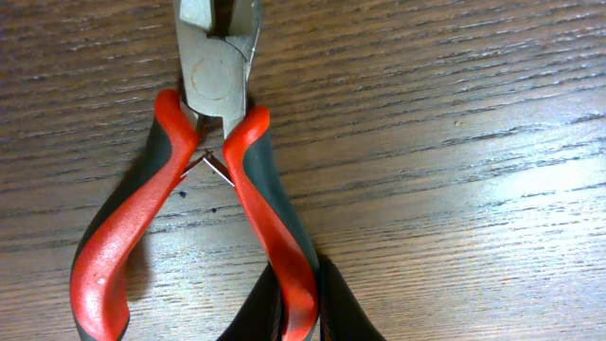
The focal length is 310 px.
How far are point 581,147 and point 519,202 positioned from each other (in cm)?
2.0

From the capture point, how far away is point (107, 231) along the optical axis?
3.02 inches

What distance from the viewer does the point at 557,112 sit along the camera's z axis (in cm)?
7.3

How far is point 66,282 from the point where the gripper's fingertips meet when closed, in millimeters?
75

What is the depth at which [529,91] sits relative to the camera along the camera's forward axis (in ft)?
0.233

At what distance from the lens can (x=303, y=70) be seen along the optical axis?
69mm

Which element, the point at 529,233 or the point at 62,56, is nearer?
the point at 62,56

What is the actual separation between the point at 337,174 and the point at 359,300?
49mm

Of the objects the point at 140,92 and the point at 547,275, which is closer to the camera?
the point at 140,92

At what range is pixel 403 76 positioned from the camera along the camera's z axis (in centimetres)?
6.9

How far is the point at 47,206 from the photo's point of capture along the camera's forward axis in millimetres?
84

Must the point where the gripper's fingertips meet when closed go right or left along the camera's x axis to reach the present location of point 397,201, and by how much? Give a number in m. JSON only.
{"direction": "right", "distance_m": 0.027}

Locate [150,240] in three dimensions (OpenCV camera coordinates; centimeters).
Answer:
(-4.5, 2.0, 9.0)

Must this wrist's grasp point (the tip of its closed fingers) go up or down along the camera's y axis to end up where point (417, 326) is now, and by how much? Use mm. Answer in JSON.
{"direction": "down", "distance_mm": 22}

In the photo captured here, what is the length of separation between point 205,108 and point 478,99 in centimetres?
6.3

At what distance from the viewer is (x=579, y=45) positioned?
0.220ft

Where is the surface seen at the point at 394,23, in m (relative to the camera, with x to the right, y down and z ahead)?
(0.019, -0.031, 0.064)

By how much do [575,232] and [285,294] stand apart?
0.087 m

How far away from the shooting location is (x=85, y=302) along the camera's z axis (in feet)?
0.275

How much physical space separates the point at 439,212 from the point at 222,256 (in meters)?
0.065

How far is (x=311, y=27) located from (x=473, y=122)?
0.147 feet

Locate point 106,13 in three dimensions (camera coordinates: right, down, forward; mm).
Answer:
(-41, -33, 63)

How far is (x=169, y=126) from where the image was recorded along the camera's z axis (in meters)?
0.069

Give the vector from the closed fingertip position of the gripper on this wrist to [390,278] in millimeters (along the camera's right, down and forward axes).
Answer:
(29, 0, 2)
